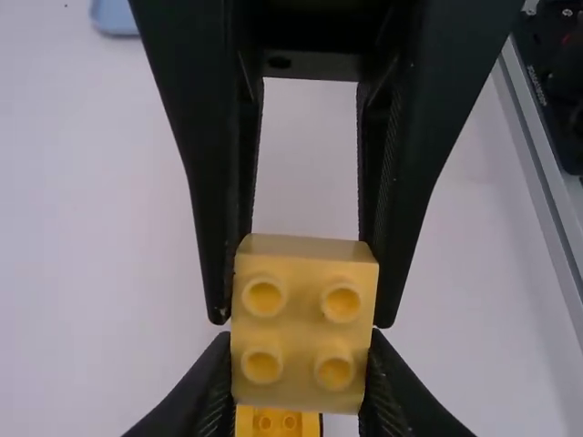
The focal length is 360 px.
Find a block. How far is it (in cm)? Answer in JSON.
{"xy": [304, 323], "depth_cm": 7.6}
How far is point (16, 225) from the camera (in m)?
0.309
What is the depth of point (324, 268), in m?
0.074
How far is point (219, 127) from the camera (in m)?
0.064
